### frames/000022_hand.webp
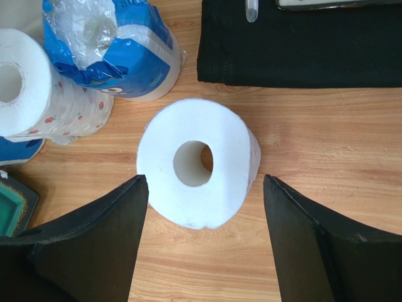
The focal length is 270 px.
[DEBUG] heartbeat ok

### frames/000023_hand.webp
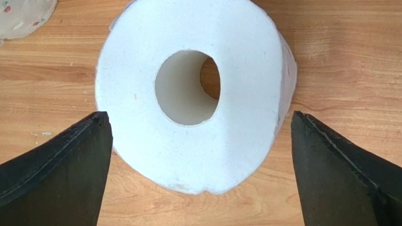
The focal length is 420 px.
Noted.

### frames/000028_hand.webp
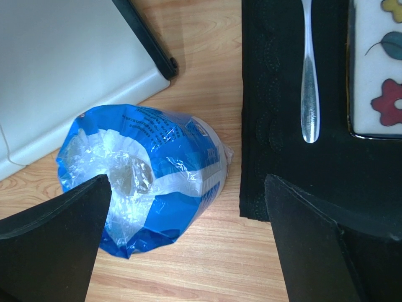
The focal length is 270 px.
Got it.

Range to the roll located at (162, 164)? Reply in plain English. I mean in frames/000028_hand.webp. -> Looking through the camera, the roll located at (162, 164) is about 0.179 m away.
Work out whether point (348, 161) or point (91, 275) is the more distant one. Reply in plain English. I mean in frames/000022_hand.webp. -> As for point (348, 161) and point (91, 275), the farther away is point (348, 161).
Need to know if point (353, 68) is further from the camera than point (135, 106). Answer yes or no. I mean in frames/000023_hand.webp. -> Yes
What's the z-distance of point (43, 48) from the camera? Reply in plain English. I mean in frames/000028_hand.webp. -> Seen from the camera, point (43, 48) lies at a depth of 0.307 m.
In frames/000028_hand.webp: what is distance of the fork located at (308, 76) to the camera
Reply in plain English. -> The fork located at (308, 76) appears at a camera distance of 0.246 m.
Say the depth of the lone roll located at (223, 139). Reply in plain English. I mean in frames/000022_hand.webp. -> Seen from the camera, the lone roll located at (223, 139) lies at a depth of 0.227 m.
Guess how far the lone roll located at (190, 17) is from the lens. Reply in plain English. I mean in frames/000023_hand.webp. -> The range from the camera to the lone roll located at (190, 17) is 0.215 m.
